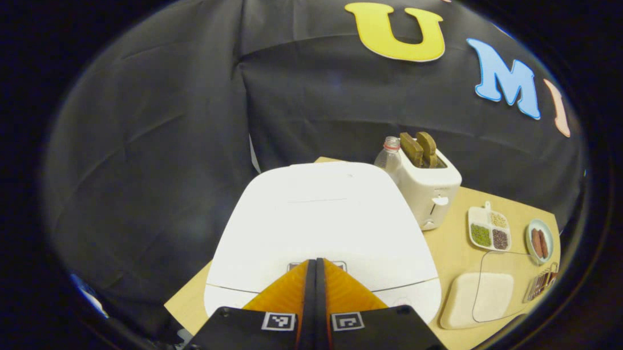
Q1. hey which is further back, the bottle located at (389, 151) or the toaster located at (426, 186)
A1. It's the bottle.

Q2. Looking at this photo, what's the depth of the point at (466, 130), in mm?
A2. The camera is 473 mm from the point at (466, 130).

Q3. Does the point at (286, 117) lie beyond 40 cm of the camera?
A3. yes

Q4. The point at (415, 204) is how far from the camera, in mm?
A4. 361 mm or so.

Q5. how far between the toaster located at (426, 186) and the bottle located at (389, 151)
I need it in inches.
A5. It comes to 4.8 in.

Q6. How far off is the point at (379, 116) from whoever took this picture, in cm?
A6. Depth: 61.5 cm.

